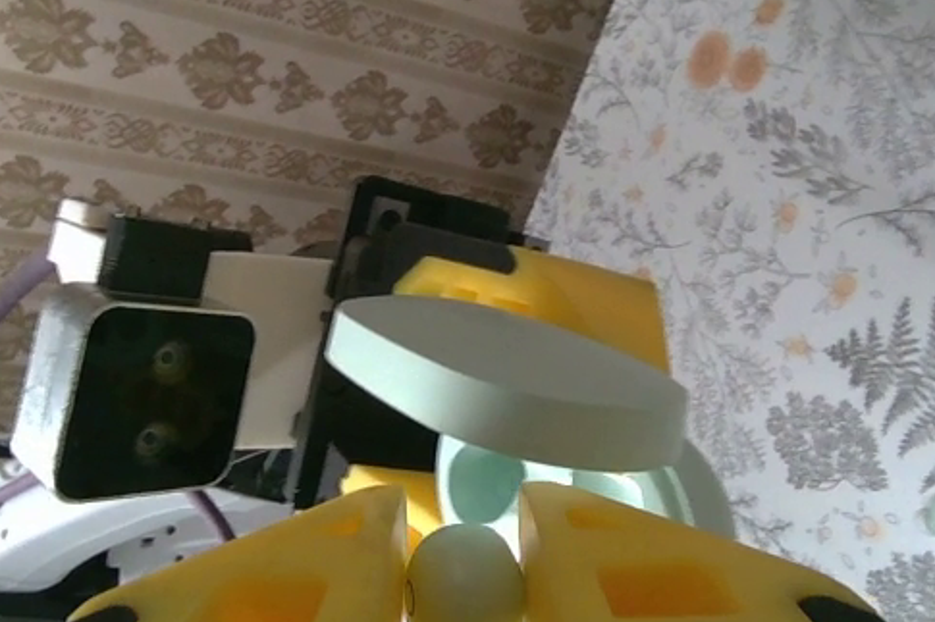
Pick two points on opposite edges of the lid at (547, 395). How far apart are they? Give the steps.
Physical size ≈ 5.1 cm
Opposite edges: (333, 332), (684, 436)
Size in pixels = √((684 − 333)² + (436 − 332)²) = 366 px
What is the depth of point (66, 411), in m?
0.145
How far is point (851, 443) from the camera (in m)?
0.385
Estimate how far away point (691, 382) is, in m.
0.493
